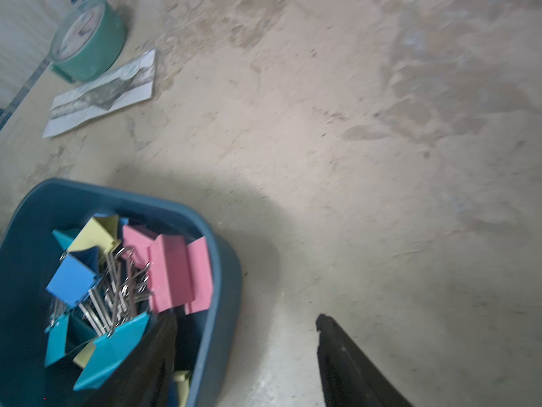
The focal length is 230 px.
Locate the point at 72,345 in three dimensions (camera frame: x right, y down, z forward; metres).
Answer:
(-0.172, 0.115, 0.179)

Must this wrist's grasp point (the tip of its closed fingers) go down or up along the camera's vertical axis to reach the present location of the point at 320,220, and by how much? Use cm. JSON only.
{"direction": "up", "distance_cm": 3.7}

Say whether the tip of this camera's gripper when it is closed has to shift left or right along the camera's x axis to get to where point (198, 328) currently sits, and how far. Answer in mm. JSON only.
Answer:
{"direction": "left", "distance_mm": 52}

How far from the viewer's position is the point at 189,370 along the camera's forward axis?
18.0 cm

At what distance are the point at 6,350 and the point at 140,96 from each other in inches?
11.47

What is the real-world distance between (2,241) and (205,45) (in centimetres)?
30.1

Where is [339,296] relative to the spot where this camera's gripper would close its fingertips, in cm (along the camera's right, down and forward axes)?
(5.8, 1.3, 7.6)

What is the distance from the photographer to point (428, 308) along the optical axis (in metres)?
0.157

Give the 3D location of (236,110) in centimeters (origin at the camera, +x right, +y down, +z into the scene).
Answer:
(-3.8, -9.4, 24.4)

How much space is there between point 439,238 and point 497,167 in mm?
58

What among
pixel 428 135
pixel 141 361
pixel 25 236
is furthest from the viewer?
pixel 25 236

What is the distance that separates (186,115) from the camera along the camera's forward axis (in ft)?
0.862

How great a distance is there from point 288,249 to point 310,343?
0.209ft

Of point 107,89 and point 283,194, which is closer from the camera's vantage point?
point 283,194

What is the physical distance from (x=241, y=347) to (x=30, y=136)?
1.620 ft

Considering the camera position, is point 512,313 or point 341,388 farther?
point 512,313

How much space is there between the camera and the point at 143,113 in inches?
11.33

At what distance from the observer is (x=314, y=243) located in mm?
186

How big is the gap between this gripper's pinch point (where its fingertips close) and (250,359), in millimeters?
101

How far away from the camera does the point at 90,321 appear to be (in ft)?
0.609

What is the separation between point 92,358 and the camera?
152 millimetres

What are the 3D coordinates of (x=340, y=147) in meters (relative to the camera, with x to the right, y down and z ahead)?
(0.058, -0.045, 0.202)

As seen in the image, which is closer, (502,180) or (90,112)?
(502,180)

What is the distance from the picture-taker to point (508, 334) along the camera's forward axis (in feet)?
0.478

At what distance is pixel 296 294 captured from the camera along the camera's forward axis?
0.179m

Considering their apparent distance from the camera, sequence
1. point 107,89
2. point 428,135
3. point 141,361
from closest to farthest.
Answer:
1. point 141,361
2. point 428,135
3. point 107,89

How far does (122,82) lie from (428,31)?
35.9 centimetres
